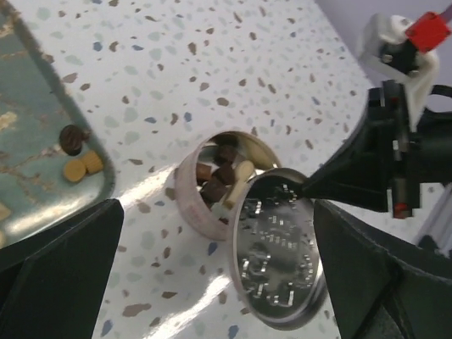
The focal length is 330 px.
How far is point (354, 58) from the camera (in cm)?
76.6
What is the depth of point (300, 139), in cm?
58.2
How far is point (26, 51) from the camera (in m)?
0.400
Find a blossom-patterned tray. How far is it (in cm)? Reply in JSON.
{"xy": [14, 107], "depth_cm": 37.0}
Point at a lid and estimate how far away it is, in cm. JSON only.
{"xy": [276, 270], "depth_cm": 29.1}
